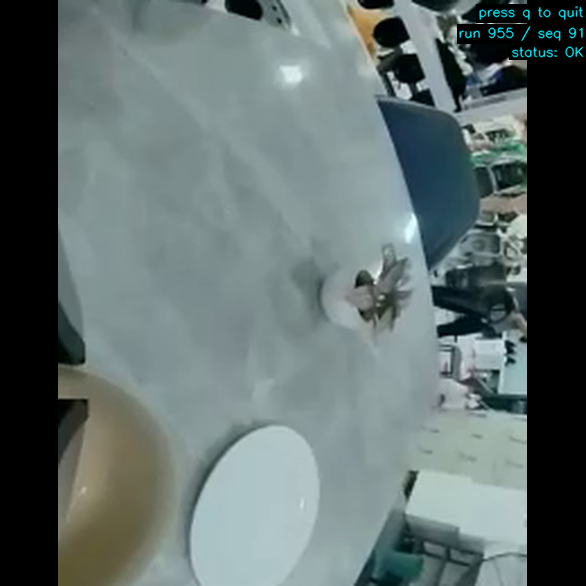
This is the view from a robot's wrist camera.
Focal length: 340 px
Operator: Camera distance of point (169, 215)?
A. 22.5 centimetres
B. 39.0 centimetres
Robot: A.
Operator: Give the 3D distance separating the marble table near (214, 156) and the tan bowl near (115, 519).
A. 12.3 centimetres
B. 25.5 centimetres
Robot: B.
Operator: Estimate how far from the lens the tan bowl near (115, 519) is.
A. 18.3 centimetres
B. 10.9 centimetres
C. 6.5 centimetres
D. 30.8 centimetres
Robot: B.
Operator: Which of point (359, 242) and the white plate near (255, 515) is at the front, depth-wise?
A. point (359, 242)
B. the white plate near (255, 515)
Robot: B.
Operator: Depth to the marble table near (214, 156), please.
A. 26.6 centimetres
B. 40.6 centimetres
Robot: A.
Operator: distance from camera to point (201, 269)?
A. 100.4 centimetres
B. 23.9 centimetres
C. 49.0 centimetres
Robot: B.
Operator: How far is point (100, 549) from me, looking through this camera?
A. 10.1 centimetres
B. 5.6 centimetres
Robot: A.
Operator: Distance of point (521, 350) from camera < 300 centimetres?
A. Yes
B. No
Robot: B.
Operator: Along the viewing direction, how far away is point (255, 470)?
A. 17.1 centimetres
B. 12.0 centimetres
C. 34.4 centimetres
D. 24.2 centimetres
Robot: D.
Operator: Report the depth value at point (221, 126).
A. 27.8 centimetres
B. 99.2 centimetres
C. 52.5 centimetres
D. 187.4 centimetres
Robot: A.
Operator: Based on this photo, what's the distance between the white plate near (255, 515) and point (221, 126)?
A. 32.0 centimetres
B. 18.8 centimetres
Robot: A.
